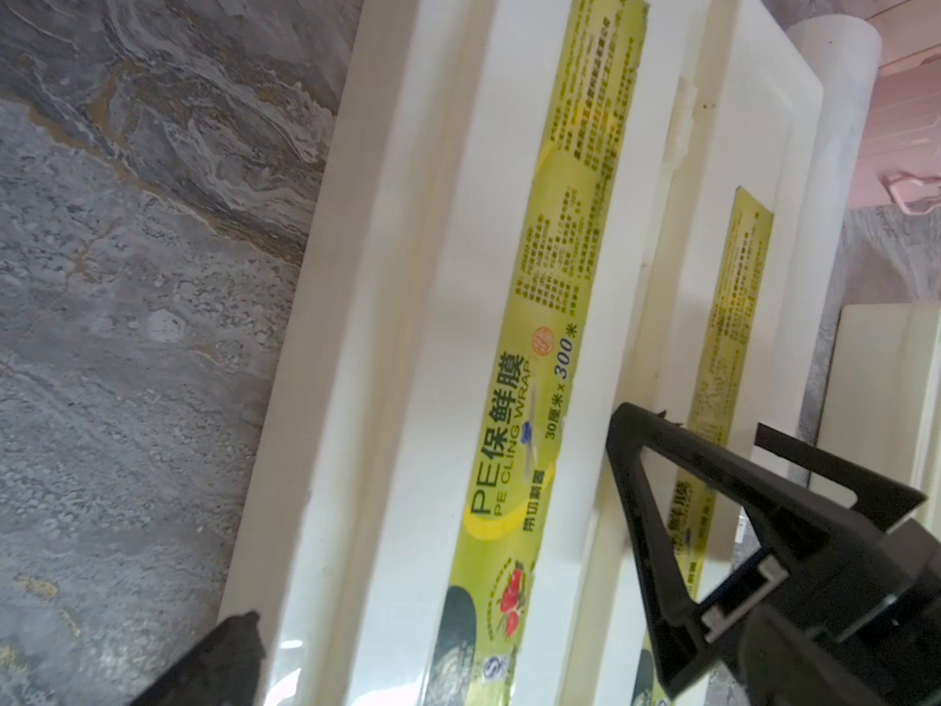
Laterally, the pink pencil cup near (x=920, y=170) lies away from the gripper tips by 29.4 cm to the right.
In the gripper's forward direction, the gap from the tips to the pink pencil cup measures 29.7 cm.
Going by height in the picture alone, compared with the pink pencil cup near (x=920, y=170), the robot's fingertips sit lower.
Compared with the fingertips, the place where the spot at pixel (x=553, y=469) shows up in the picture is higher.
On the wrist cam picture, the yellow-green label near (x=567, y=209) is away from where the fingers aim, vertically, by 5.7 cm up.
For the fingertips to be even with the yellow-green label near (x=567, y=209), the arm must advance 8.5 cm.
